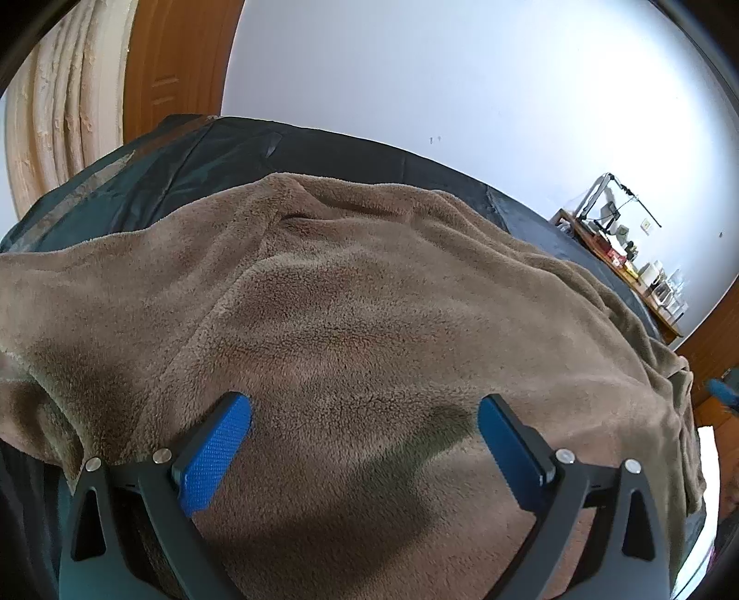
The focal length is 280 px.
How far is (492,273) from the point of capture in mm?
205

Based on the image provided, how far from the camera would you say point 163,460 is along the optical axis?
0.202 feet

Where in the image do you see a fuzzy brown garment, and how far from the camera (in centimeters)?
[351,296], 15.7 centimeters

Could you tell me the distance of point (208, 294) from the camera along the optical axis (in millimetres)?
140

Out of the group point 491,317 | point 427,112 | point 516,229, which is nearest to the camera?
point 491,317

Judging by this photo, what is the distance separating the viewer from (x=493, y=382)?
0.146 m

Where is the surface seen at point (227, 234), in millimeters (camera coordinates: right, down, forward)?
(-90, -52, 164)

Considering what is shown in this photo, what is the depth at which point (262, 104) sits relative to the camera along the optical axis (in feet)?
3.575

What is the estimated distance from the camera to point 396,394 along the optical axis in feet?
0.428

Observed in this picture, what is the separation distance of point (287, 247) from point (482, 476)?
17.1cm

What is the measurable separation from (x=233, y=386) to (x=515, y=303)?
0.636 ft

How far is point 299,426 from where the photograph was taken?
4.59 inches

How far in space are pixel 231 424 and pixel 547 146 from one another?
1.849m

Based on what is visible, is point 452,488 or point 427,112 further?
point 427,112

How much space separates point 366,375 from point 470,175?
1640mm

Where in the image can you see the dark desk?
[240, 148]

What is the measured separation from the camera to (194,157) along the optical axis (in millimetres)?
255

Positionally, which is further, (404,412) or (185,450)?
(404,412)

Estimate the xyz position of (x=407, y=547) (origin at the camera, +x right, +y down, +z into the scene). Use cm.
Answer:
(1.7, 10.0, 9.2)
